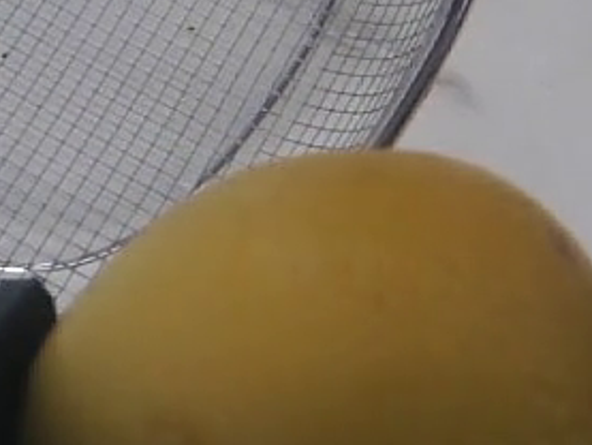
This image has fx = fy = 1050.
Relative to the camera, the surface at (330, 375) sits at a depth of 3 inches.
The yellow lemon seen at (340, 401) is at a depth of 3 inches.
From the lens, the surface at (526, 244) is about 4 inches away.
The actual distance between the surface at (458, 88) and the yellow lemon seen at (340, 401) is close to 10 inches.
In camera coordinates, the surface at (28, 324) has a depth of 4 inches.
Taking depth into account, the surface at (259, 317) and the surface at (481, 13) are 11 inches apart.
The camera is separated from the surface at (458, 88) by 13 inches.
